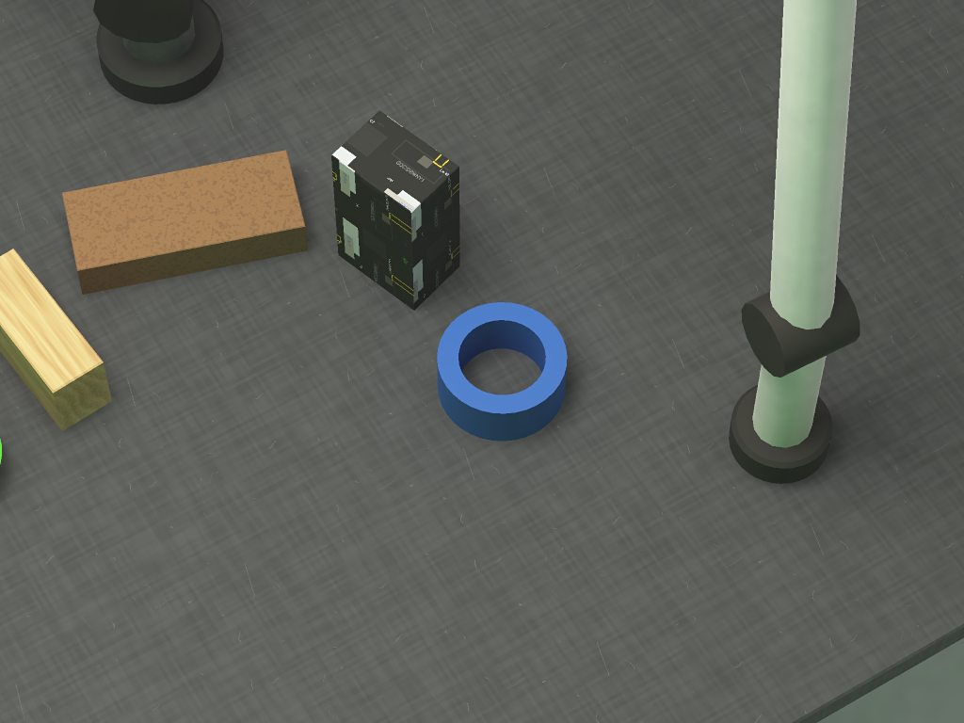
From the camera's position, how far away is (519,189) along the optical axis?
267.4cm

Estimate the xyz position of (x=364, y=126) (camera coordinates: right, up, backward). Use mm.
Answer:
(-101, 203, -2515)

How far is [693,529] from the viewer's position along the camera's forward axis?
2493 mm

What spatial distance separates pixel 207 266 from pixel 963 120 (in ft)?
2.35

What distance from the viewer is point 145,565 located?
8.115ft

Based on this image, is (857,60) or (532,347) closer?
(532,347)

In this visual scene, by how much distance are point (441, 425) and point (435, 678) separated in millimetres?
243

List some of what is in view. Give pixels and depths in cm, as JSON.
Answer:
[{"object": "block", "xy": [48, 347], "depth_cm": 250.4}]

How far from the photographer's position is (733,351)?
2585mm

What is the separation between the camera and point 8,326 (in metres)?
2.52

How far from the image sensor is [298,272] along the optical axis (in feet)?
8.62

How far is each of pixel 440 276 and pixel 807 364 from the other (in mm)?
395

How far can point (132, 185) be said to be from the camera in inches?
103.33

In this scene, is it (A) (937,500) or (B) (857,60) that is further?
(B) (857,60)

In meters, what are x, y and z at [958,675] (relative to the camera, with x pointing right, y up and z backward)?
(0.519, -0.342, -3.166)

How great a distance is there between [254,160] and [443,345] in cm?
26.4

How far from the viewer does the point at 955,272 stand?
2629mm

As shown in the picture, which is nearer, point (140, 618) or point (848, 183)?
point (140, 618)
